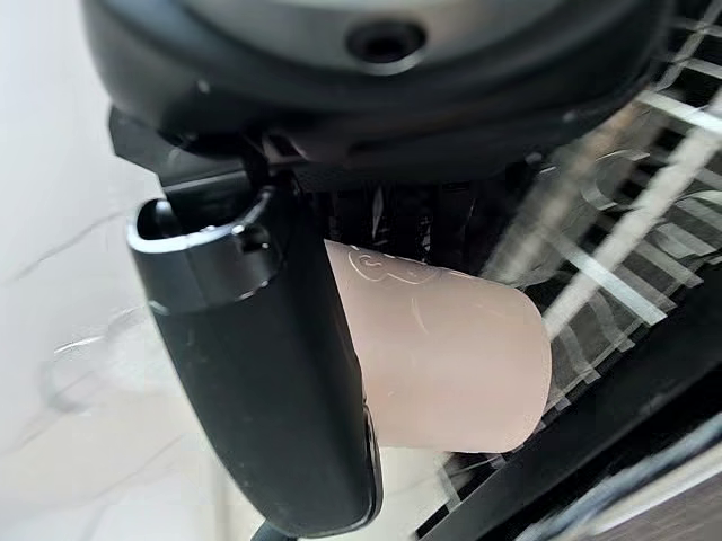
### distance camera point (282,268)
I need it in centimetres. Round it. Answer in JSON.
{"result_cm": 6}

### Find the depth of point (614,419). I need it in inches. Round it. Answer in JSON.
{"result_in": 6}

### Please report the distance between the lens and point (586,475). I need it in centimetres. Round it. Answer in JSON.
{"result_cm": 17}

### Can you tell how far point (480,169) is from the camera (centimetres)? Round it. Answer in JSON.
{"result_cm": 7}

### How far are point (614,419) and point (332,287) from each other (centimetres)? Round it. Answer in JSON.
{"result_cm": 15}

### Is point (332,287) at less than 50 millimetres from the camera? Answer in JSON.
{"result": false}

